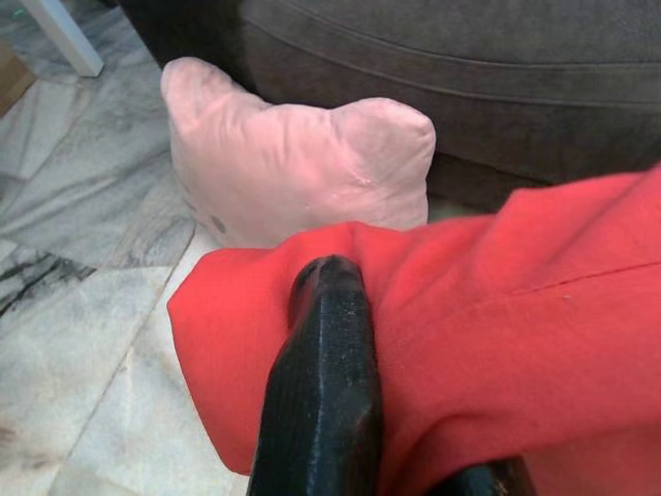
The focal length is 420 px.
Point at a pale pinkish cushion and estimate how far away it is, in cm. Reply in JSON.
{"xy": [279, 171], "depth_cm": 53.6}
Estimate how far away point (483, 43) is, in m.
0.427
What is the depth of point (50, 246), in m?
0.824
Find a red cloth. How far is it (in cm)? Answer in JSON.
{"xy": [517, 317], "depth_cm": 5.7}
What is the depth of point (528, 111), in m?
0.454
